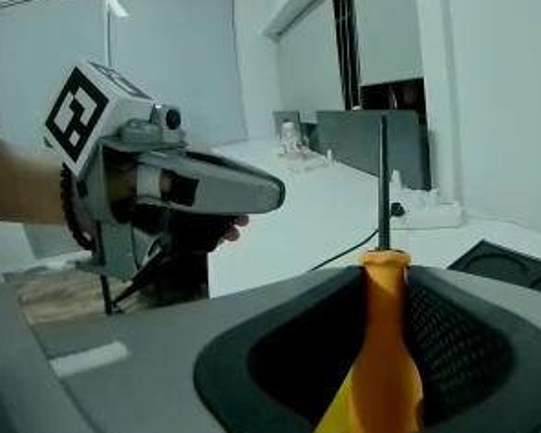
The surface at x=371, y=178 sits 95.8 centimetres from the camera.
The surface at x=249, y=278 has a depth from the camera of 58.8 centimetres.
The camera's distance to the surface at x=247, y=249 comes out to 70.0 centimetres.
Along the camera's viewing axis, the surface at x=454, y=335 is 7.6 centimetres out.
